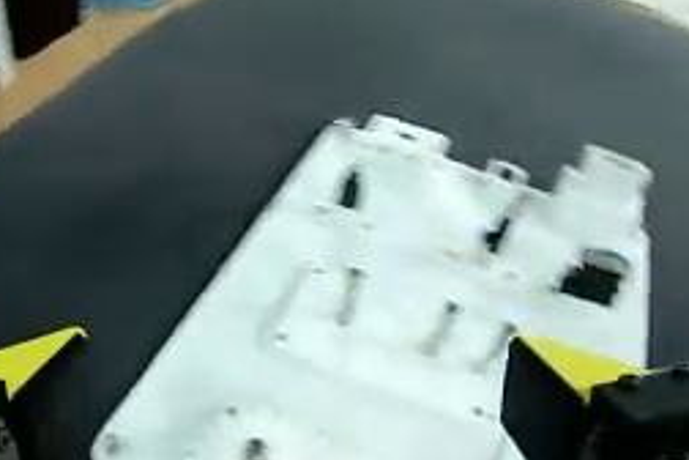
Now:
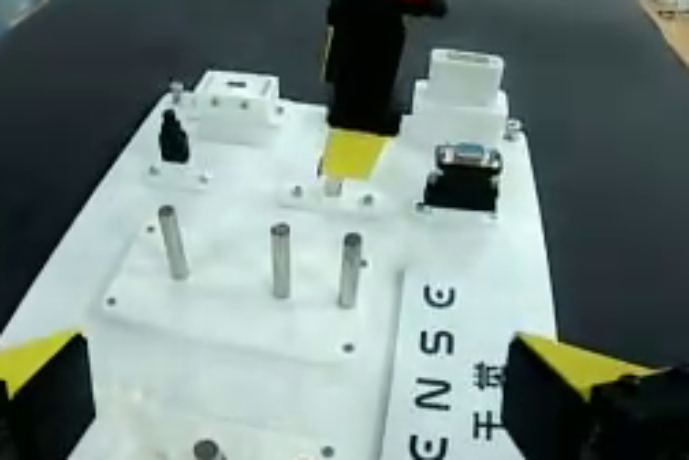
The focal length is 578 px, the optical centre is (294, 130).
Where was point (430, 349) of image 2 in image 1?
hidden
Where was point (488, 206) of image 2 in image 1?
[608, 302]
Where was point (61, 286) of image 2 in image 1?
[225, 312]
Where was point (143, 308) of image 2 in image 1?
[309, 347]
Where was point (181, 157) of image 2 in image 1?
[354, 204]
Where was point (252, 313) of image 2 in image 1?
[404, 367]
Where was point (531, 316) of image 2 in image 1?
hidden
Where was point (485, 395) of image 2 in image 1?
out of view
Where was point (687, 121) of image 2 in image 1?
out of view
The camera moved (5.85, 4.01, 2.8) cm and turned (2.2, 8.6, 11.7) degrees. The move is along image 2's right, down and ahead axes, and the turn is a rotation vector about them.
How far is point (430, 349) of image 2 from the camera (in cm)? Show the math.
In image 1: hidden, so can't triangulate
Depth ~ 23.2 cm
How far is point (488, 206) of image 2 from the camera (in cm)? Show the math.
In image 1: (608, 302)
Lens distortion: too large to triangulate
Depth ~ 29.6 cm
